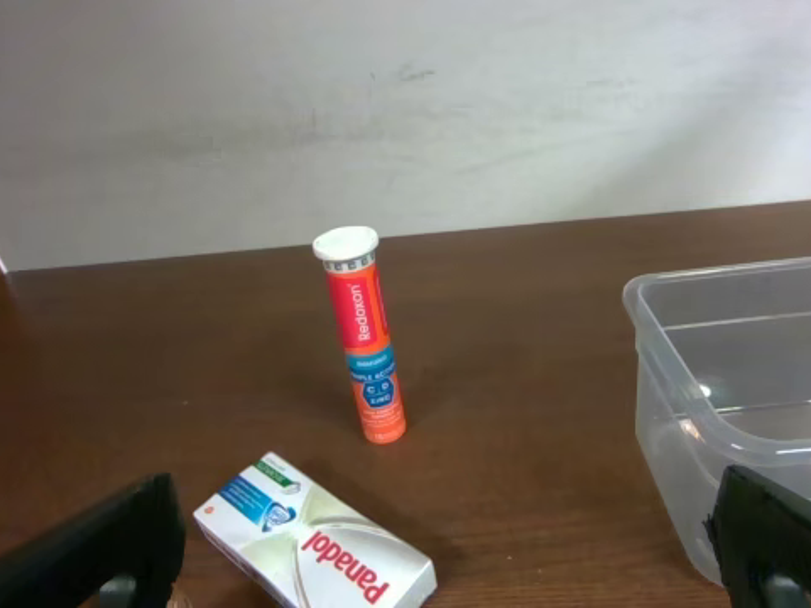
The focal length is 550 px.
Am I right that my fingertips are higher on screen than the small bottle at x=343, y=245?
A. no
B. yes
A. no

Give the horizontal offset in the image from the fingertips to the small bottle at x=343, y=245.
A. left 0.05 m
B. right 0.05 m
A. left 0.05 m

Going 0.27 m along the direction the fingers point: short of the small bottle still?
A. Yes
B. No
B. No

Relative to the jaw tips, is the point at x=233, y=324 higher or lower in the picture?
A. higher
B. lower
A. higher

